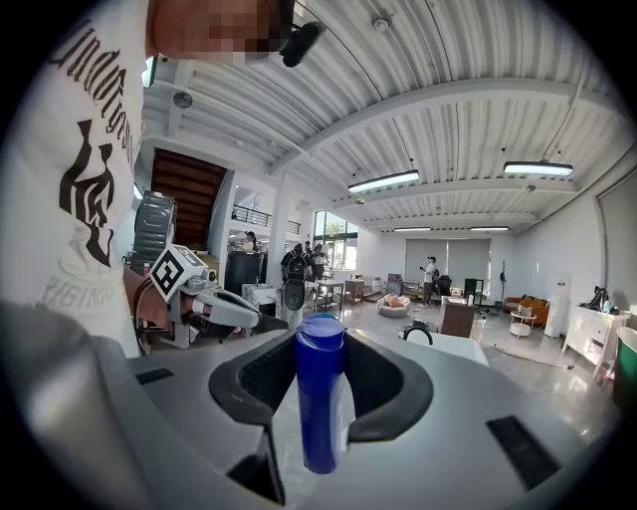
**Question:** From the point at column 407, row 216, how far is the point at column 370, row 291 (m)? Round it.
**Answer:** 3.1 m

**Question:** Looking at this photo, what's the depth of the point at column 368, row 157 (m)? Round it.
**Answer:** 2.1 m

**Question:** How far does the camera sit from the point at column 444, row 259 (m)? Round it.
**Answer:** 4.9 m

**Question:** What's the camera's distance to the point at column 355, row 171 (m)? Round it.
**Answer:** 2.5 m

